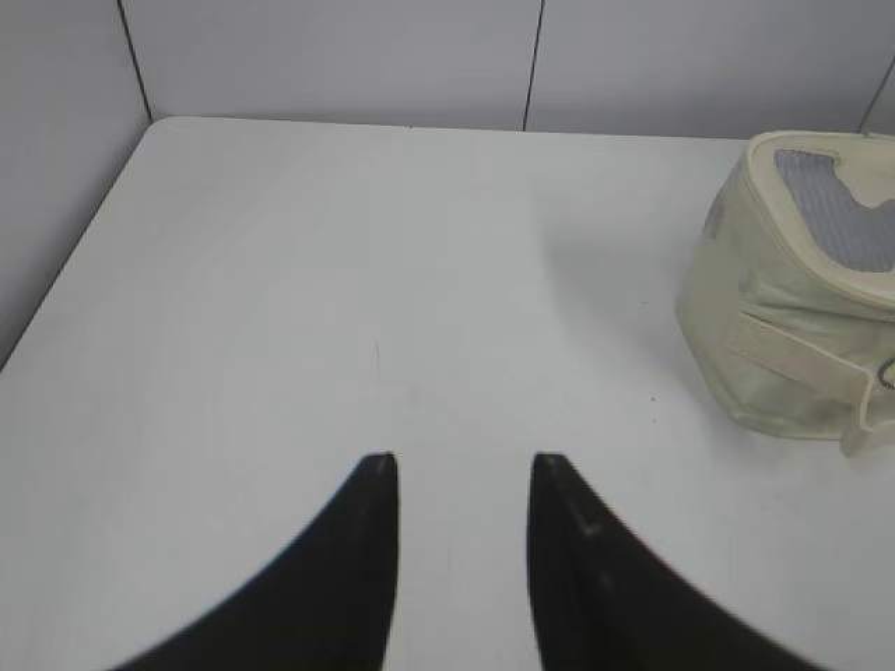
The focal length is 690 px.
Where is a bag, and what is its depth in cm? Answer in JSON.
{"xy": [783, 336], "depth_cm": 39.3}
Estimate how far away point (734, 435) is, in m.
0.448
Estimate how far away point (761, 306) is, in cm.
39.6
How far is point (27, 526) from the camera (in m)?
0.385
